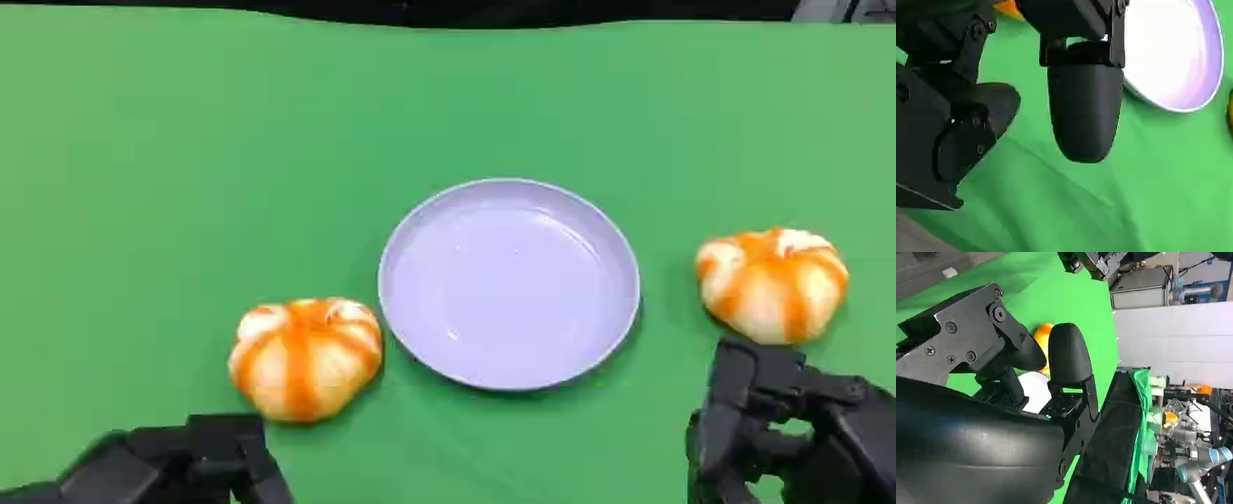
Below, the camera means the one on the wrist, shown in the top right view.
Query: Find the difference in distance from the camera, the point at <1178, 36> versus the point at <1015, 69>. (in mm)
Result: 135
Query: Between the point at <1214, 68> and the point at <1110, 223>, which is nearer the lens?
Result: point at <1110, 223>
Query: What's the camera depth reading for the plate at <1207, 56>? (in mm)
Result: 451
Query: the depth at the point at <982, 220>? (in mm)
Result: 265
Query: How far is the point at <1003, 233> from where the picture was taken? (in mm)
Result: 272
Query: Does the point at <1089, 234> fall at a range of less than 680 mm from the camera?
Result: yes
